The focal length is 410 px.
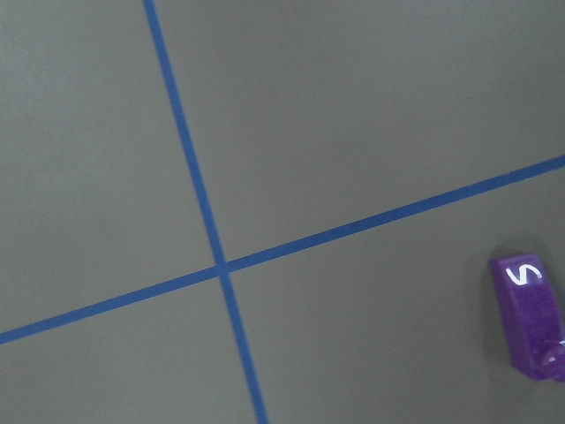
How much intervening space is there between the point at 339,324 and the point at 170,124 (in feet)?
0.802

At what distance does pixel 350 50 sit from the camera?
38.4cm

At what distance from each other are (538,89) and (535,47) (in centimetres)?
3.9

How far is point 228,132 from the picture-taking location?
389 mm

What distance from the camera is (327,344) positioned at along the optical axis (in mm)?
370

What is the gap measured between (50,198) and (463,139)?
393 millimetres

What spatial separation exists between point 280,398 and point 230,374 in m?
0.050

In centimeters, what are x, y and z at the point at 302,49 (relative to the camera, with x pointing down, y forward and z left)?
(-15.6, 38.8, -1.8)

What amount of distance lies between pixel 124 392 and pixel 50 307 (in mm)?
107

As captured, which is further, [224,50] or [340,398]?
[224,50]

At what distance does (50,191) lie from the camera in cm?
39.9

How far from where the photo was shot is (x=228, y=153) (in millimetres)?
387

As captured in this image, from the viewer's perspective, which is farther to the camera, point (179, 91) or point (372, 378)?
point (179, 91)

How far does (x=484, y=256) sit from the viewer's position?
365 mm

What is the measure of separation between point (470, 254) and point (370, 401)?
0.158 meters

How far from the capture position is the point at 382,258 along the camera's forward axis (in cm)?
37.1

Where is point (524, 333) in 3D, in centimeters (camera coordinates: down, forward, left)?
(9.9, 33.9, -20.1)

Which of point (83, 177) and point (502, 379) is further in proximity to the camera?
point (83, 177)

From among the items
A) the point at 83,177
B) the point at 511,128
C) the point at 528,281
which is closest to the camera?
the point at 528,281

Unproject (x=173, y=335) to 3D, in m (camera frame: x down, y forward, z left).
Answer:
(0.112, 0.382, 0.102)

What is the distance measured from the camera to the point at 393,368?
1.197 ft

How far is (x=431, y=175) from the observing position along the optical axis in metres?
0.372

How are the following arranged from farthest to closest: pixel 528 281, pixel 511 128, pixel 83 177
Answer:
1. pixel 83 177
2. pixel 511 128
3. pixel 528 281
